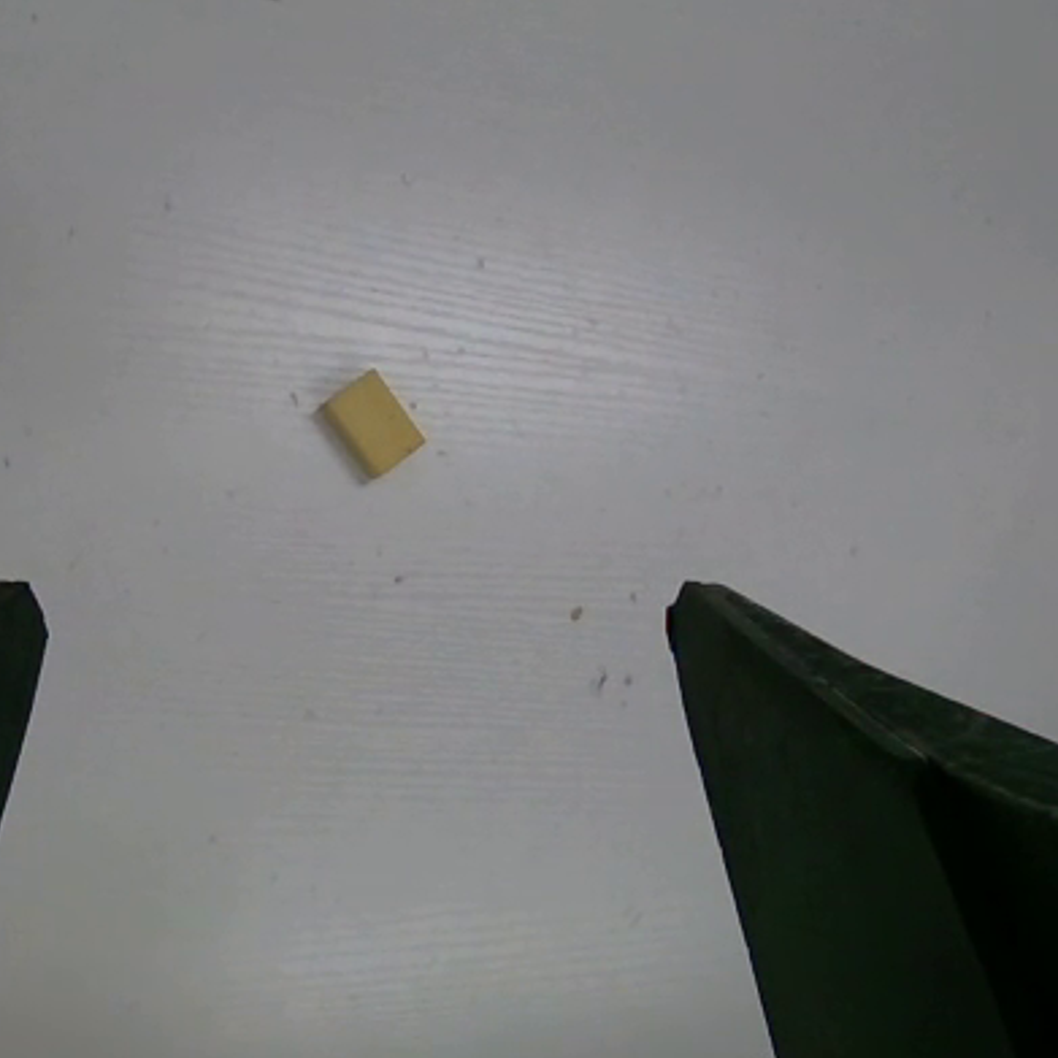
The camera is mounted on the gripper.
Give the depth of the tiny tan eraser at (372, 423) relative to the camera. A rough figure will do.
It's 37 centimeters away.

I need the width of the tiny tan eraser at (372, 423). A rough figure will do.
2 centimeters or so.

